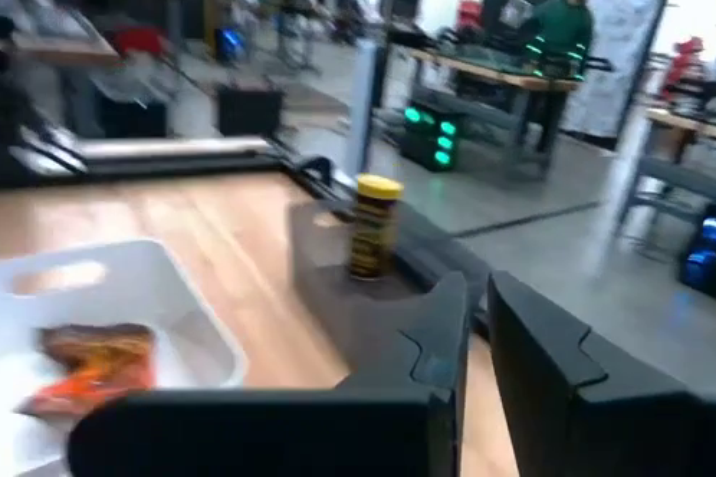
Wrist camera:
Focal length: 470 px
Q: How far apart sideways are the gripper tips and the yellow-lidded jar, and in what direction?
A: Left by 2.6 in
